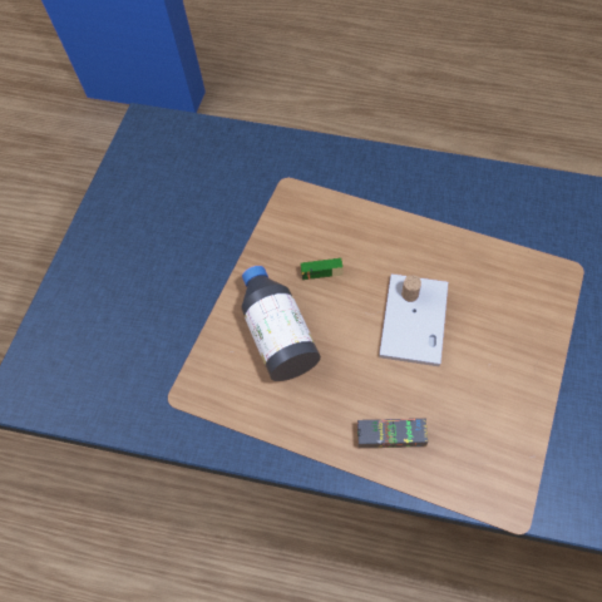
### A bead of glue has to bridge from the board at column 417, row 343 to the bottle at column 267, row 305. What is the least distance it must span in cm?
7.2

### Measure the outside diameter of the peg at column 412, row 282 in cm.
2.2

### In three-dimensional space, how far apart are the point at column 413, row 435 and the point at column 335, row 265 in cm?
23.4

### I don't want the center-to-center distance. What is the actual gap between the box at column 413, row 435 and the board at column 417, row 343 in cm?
7.2

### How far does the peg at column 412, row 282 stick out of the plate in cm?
3.0

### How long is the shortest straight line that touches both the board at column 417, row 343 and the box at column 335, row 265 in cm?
6.1

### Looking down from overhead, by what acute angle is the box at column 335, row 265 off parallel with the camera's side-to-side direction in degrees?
7

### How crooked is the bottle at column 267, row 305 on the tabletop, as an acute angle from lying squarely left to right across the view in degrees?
67

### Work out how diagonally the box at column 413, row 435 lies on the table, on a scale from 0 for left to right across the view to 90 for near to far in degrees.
0

